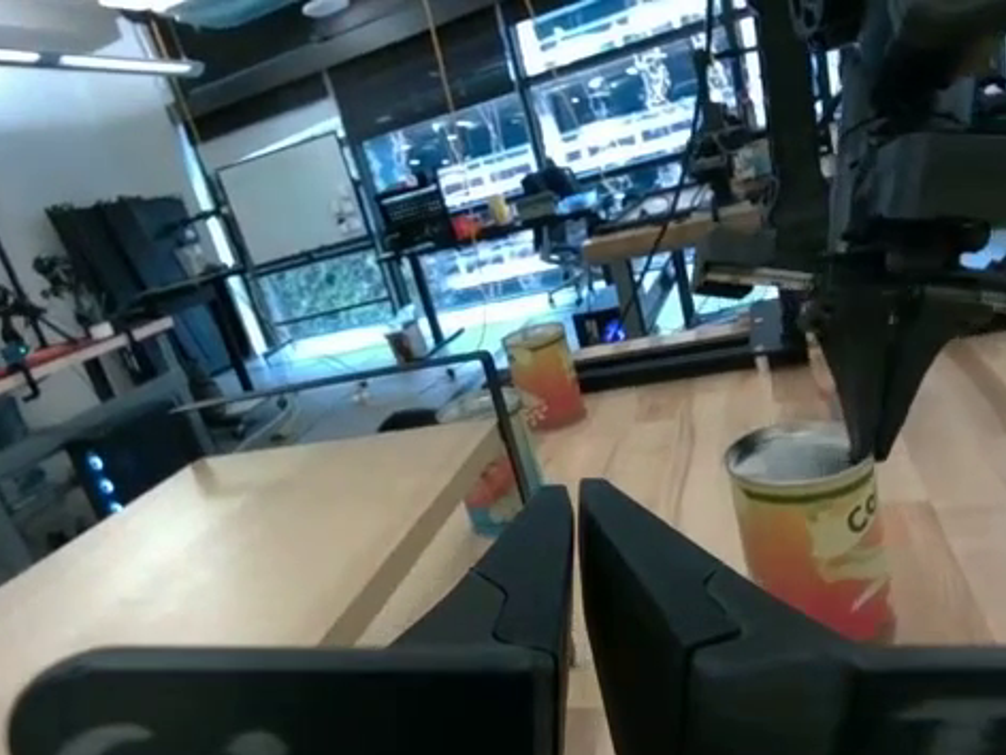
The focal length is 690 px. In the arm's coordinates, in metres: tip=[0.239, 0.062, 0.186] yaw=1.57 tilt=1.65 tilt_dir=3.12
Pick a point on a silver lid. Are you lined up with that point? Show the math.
Silver lid: at (785, 455)
Where the gripper would land if lowered straight down: below the image
Error right in the image ≈ 0.105 m
Error up in the image ≈ 0.222 m
Image right, in the arm's axes = (cos(yaw), sin(yaw)) = (cos(1.57), sin(1.57)) = (0.001, 1.000)
Image up, in the arm's axes = (-sin(yaw), cos(yaw)) = (-1.000, 0.001)
Move = error right × image right + error up × image up = 0.105 × (0.001, 1.000) + 0.222 × (-1.000, 0.001) = (-0.222, 0.105) m
Target = tip + move = (0.239, 0.062) + (-0.222, 0.105) = (0.017, 0.167) m
Length of the move = √((-0.222)² + 0.105²) = 0.246 m
Lined up (within 0.02 m)? 0.246 ≥ 0.02, so no
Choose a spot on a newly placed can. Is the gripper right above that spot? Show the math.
Newly placed can: at (808, 519)
Where the gripper would land if lowered straight down: below the image
Error right in the image ≈ 0.099 m
Error up in the image ≈ 0.183 m
Image right, in the arm's axes = (cos(yaw), sin(yaw)) = (cos(1.57), sin(1.57)) = (0.001, 1.000)
Image up, in the arm's axes = (-sin(yaw), cos(yaw)) = (-1.000, 0.001)
Move = error right × image right + error up × image up = 0.099 × (0.001, 1.000) + 0.183 × (-1.000, 0.001) = (-0.183, 0.099) m
Target = tip + move = (0.239, 0.062) + (-0.183, 0.099) = (0.056, 0.161) m
Length of the move = √((-0.183)² + 0.099²) = 0.208 m
Lined up (within 0.02 m)? 0.208 ≥ 0.02, so no
